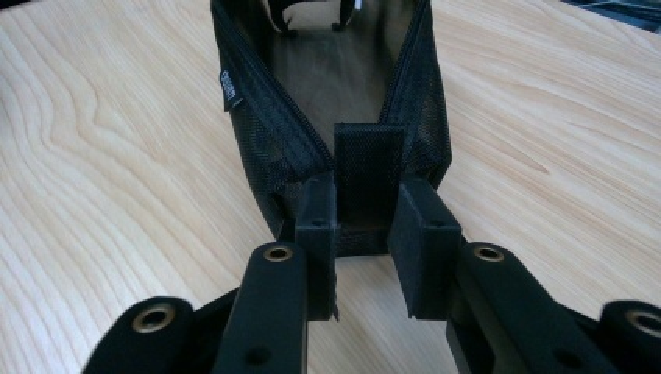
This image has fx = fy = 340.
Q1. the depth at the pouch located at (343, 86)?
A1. about 223 mm

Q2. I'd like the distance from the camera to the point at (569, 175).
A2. about 183 mm

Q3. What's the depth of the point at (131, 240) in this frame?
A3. about 163 mm

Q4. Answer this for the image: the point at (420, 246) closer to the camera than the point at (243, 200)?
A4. yes

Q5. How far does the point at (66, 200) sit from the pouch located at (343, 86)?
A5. about 171 mm

